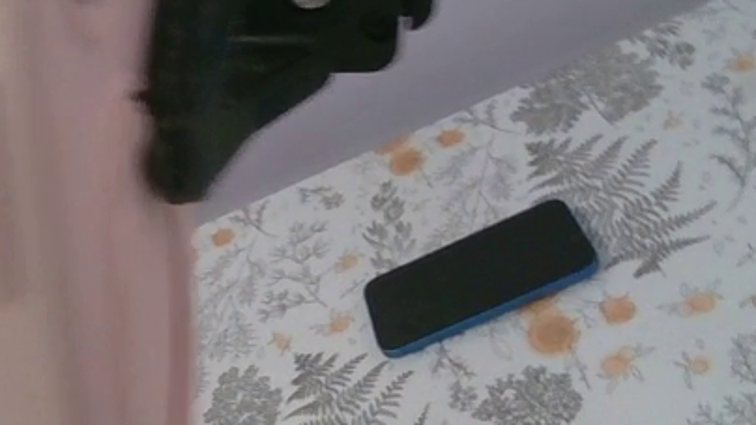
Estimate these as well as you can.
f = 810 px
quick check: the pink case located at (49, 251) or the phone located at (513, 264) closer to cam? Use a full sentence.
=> In the depth comparison of the pink case located at (49, 251) and the phone located at (513, 264), the closer one is the pink case.
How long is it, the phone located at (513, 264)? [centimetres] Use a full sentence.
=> The estimated length of the phone located at (513, 264) is 14.6 centimetres.
